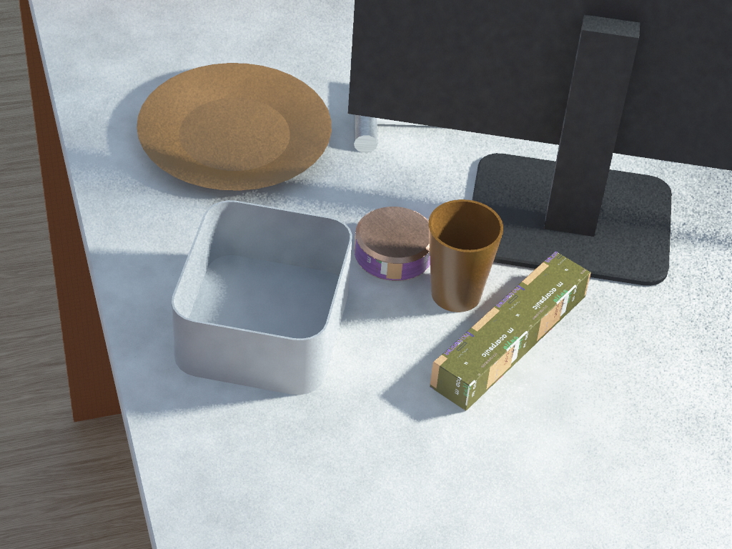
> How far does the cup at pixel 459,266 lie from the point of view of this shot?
5.1 feet
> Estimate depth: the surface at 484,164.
5.8 feet
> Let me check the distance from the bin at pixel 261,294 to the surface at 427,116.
0.8 feet
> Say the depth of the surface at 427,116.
5.4 feet
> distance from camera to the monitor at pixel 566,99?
5.3 feet
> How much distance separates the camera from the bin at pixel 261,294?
5.3 feet
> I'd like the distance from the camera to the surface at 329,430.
4.9 feet
